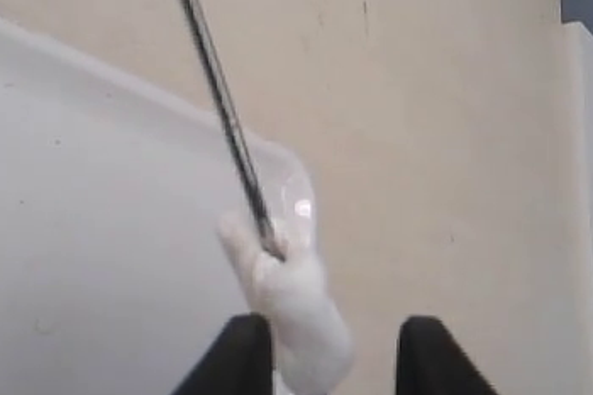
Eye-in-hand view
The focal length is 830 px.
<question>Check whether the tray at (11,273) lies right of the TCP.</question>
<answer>No</answer>
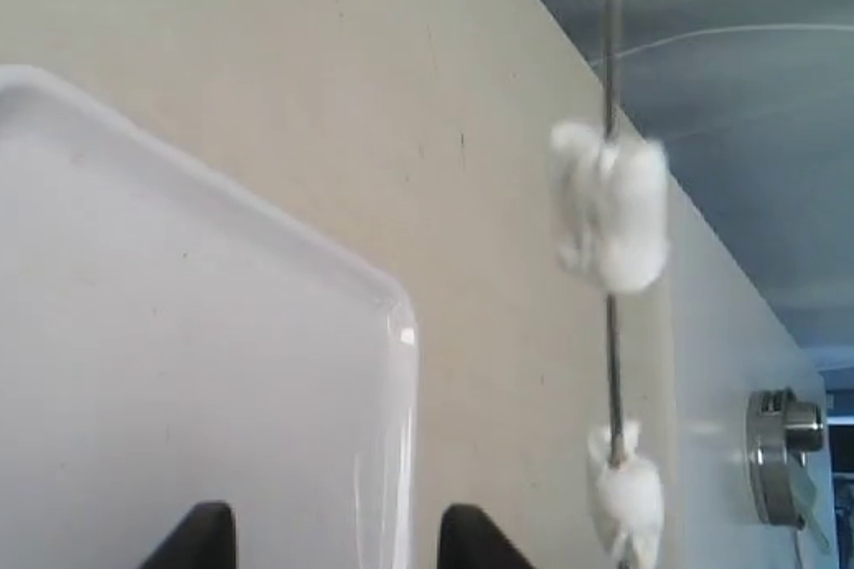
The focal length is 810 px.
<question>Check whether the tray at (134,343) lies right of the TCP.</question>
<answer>No</answer>
